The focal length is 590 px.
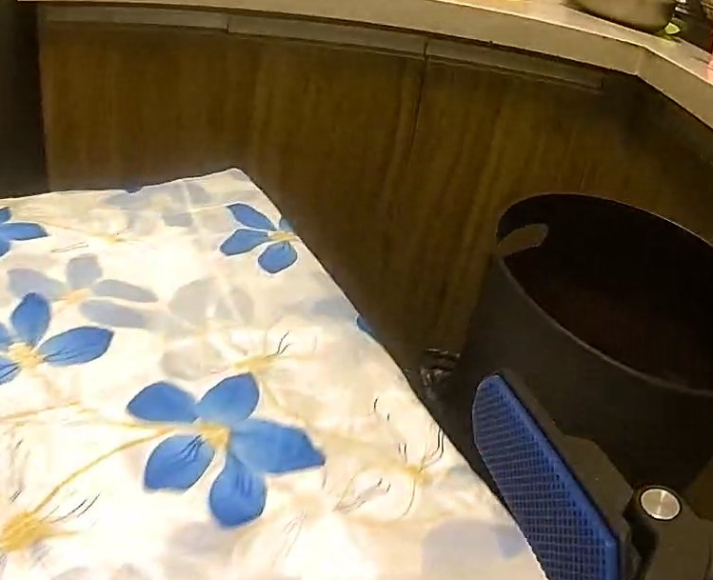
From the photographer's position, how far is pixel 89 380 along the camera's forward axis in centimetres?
29.1

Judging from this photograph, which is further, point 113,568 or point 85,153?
point 85,153

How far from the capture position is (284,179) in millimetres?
915

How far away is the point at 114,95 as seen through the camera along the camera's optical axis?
0.831 meters

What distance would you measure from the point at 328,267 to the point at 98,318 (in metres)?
0.680

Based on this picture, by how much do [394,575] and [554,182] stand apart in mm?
797

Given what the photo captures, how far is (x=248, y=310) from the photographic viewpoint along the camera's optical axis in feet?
1.286

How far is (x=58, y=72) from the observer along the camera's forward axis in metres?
0.805

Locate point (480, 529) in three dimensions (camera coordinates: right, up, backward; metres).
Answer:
(0.067, -0.122, -0.280)

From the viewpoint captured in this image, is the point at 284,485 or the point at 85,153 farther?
the point at 85,153

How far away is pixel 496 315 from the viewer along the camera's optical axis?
1.125 feet

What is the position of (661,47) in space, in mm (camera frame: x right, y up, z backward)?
(537, 378, -840)

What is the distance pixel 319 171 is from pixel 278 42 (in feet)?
0.700

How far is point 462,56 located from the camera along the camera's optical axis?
31.72 inches

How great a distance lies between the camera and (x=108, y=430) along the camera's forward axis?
0.266 meters

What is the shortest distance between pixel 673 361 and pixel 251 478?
14.19 inches

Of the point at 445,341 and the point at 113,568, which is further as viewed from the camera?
the point at 445,341

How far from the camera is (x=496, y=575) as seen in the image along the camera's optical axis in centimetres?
25.5

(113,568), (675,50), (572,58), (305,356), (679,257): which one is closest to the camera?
(113,568)

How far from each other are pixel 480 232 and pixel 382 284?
193mm

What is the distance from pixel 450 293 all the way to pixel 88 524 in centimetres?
87.1

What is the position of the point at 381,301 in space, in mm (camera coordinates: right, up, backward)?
(45, -21, -1054)

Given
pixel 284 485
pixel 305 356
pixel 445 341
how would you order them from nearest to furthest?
1. pixel 284 485
2. pixel 305 356
3. pixel 445 341
